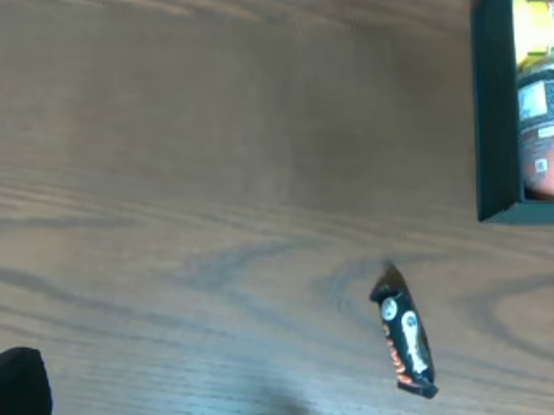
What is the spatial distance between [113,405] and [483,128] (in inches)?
13.69

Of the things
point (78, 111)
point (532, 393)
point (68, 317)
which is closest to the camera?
point (532, 393)

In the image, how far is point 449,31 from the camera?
0.458 meters

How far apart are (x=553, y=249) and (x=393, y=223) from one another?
0.123 meters

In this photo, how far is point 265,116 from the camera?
45.4 cm

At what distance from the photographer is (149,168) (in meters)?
0.451

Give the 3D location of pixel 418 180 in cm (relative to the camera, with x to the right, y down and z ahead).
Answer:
(11.1, -2.1, 43.7)

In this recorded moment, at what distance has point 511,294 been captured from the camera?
0.418 m

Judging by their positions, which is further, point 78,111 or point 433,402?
point 78,111

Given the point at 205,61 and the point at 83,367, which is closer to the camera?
the point at 83,367

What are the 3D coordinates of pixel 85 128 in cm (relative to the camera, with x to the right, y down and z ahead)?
(-15.5, -6.4, 46.0)

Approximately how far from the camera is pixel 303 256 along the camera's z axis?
1.417 ft

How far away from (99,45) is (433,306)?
344 mm

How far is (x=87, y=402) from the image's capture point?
422mm

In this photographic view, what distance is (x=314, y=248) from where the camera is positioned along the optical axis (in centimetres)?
43.3

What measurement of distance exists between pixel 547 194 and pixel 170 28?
1.062 ft

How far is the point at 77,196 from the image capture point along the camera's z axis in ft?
1.477

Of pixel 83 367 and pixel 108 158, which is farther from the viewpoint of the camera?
pixel 108 158

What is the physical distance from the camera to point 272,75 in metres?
0.460

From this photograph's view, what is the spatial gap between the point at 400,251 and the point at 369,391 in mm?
105

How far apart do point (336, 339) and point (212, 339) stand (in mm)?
92

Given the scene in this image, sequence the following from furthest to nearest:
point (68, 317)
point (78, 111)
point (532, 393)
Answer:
point (78, 111) > point (68, 317) > point (532, 393)

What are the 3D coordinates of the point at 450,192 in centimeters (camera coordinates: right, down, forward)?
(13.6, -1.2, 43.4)
